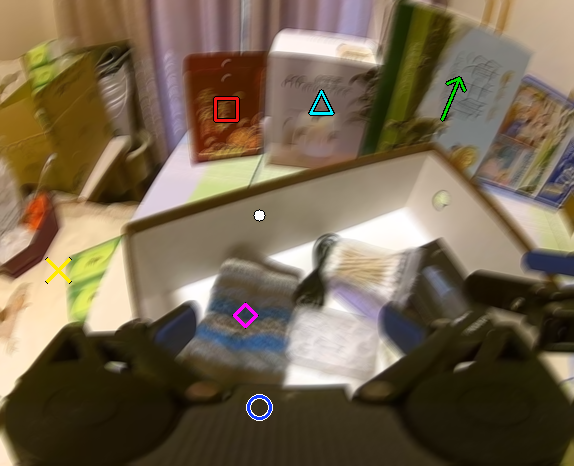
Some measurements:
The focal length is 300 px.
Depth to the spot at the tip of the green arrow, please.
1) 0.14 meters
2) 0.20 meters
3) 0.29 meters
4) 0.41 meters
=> 3
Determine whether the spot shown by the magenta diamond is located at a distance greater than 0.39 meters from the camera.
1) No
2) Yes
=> 1
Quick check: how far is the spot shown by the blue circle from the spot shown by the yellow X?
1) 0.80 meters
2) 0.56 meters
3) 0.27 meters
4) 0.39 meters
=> 1
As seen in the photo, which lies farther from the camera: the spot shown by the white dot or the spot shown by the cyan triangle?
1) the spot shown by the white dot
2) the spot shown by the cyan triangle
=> 2
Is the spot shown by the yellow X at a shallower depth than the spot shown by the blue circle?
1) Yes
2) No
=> 2
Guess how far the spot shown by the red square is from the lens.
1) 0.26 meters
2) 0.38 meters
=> 2
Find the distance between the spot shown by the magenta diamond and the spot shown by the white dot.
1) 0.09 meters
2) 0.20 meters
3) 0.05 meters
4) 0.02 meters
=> 1
